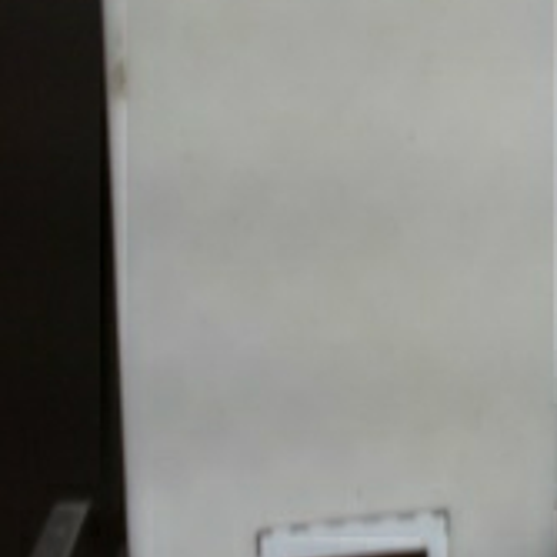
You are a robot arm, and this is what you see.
pixel 68,415 to pixel 18,95 straight line (metres): 0.08
pixel 68,325 range from camera (metres): 0.24
measured depth of pixel 21,225 (metres): 0.24
measured depth of pixel 68,415 (metres): 0.24
depth at pixel 81,51 (metres): 0.23
camera-to-pixel 101,178 distance (metres): 0.24
